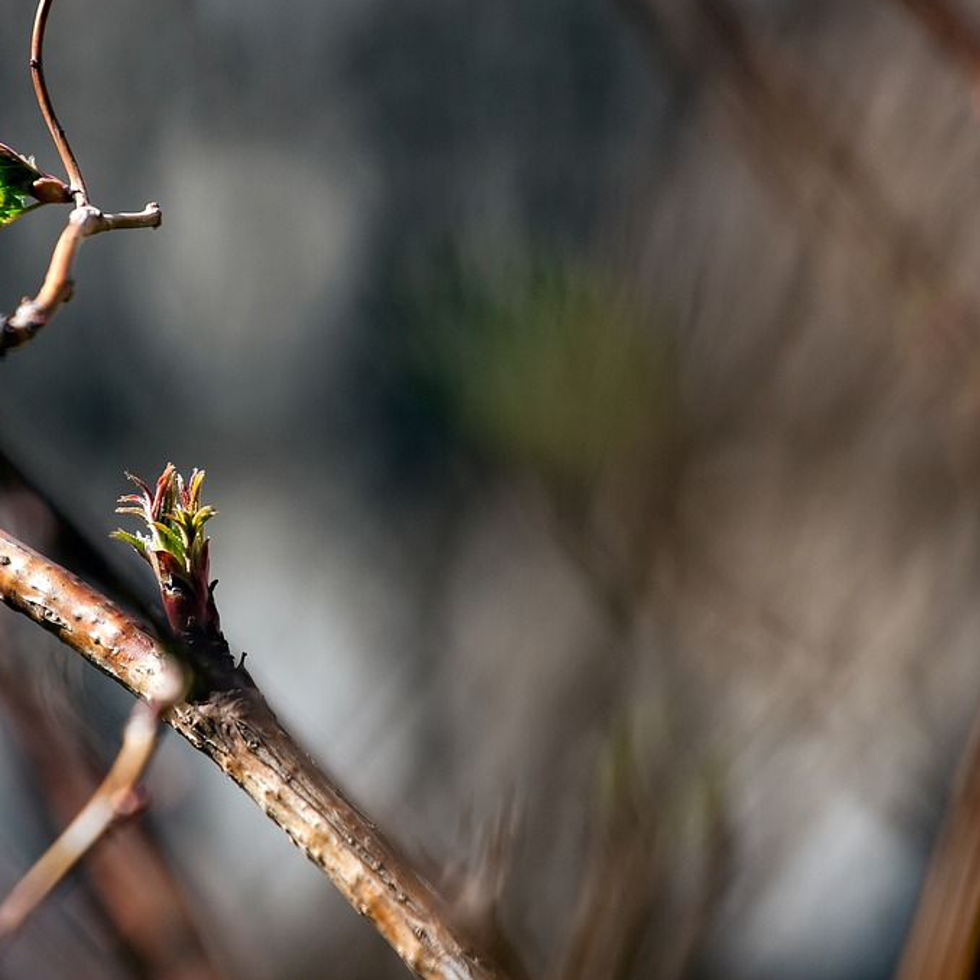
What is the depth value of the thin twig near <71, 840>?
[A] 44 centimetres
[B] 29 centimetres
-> B
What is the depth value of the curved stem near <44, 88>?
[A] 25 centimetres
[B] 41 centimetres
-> A
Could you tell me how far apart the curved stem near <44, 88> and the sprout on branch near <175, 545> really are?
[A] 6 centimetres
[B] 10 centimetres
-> A
